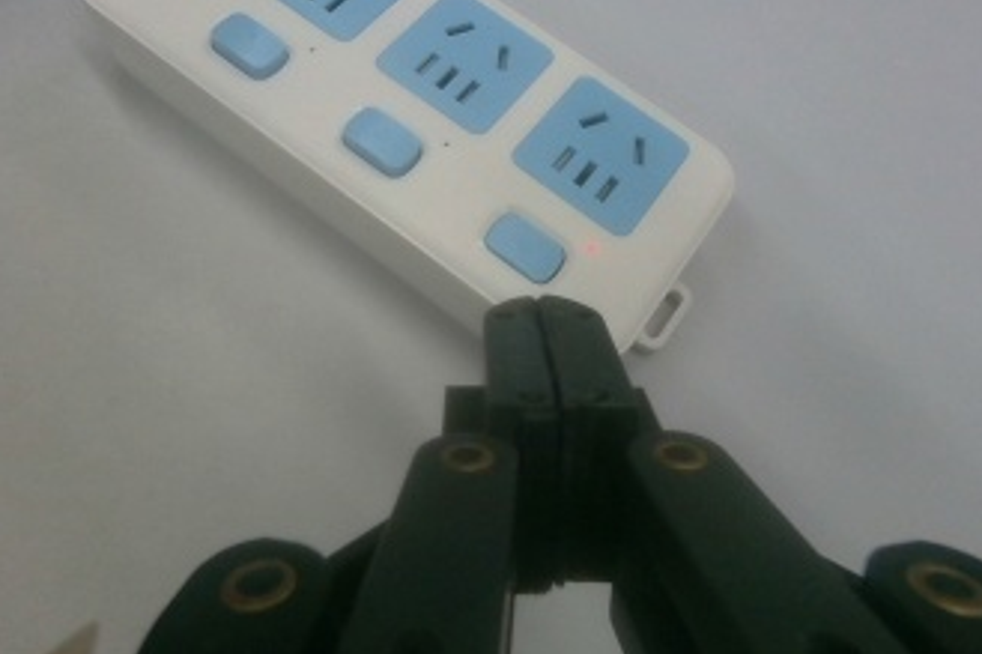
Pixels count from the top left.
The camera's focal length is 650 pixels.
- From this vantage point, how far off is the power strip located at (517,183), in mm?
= 154
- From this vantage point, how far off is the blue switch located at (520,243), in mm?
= 149
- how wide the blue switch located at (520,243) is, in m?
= 0.011
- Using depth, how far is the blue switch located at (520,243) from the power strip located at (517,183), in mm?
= 16
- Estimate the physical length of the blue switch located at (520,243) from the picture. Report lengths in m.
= 0.018
